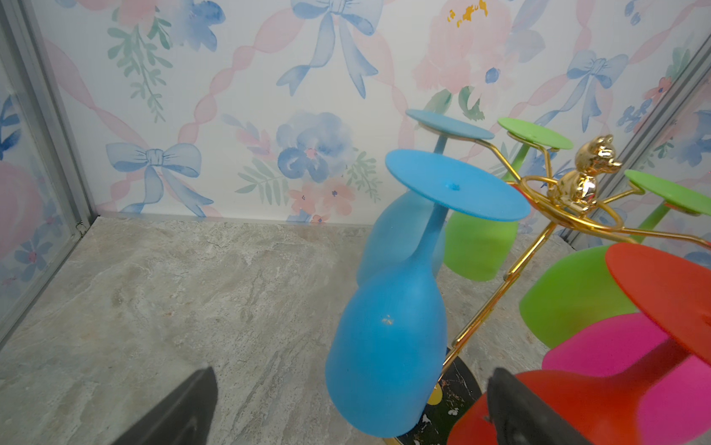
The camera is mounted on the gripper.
- closer: the surface at [374, 291] or the surface at [270, 185]: The surface at [374, 291].
- range offset the surface at [475, 55] behind the surface at [166, 99]: 8 cm.
- depth to the surface at [483, 421]: 17 cm.
- the surface at [153, 175] depth: 50 cm.
- real distance the surface at [270, 185] to the surface at [374, 291]: 44 cm.
- camera-to-surface at [306, 71] distance: 48 cm.
- point-to-point distance the surface at [306, 71]–the surface at [483, 421]: 49 cm.
